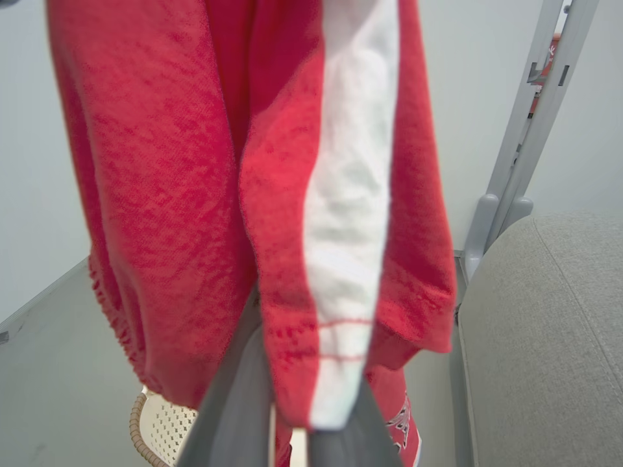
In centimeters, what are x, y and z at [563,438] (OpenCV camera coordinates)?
(19.8, 16.1, 26.2)

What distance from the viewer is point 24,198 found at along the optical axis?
57.8cm

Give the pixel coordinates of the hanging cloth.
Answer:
(174, 195)

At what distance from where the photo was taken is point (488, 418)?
37.8 centimetres

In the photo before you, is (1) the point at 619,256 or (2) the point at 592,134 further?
(2) the point at 592,134

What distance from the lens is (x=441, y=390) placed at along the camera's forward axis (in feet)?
1.919

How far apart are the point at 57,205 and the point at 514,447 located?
2.867 feet

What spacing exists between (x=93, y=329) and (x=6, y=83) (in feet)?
1.737

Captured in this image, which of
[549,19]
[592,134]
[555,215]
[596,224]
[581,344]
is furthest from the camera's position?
[592,134]

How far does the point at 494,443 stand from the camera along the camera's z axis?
348 millimetres

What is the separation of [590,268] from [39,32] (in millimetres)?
951

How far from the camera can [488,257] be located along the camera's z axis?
51.4 centimetres

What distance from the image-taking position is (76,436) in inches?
19.00

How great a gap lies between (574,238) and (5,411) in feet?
3.054

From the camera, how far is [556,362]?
0.996 ft

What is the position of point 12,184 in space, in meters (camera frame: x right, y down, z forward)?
(-0.585, -0.096, 0.551)

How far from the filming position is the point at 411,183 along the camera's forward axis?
8.8cm

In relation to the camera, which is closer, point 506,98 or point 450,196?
point 506,98
